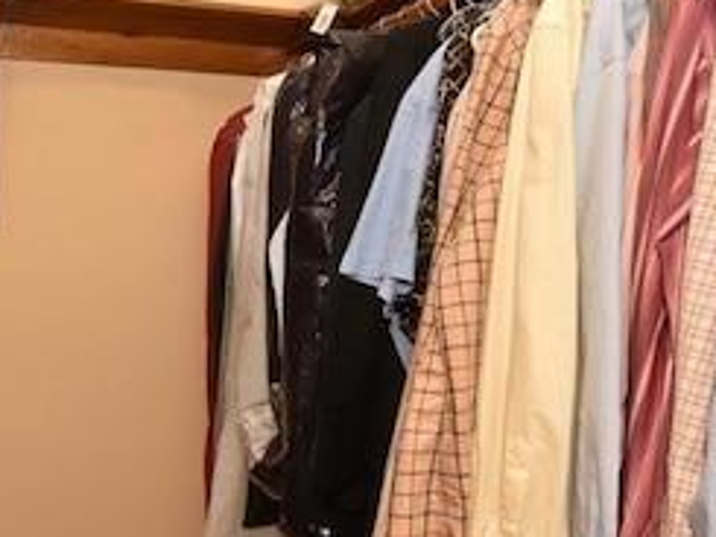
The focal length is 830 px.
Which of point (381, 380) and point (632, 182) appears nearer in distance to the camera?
point (632, 182)

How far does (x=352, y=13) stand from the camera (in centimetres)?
190

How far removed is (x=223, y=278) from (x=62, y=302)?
417 mm

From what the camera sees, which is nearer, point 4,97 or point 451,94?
point 451,94

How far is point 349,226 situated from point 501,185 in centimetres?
32

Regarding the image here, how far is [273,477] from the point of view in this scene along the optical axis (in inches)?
63.4

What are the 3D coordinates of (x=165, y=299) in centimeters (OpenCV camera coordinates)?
(-50, 8, 208)

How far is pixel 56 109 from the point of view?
1.92 metres

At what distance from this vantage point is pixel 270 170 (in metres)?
1.59

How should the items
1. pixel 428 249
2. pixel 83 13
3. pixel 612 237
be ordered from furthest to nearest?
pixel 83 13, pixel 428 249, pixel 612 237

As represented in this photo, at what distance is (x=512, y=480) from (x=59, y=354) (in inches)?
54.2

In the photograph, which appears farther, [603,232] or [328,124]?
[328,124]

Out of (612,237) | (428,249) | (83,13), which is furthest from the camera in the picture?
(83,13)

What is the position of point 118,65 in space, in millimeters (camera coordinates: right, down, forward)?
(-601, -508, 1978)

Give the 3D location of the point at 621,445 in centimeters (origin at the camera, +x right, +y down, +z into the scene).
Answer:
(24, 17, 87)

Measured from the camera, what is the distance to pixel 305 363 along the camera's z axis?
51.6 inches

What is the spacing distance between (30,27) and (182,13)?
14.5 inches

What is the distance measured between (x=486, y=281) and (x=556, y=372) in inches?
5.6

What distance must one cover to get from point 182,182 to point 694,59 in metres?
1.44

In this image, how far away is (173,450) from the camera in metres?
2.10

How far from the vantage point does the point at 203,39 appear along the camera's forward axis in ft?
6.74

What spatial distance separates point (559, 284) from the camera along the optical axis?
0.92 meters

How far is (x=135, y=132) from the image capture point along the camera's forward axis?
79.5 inches
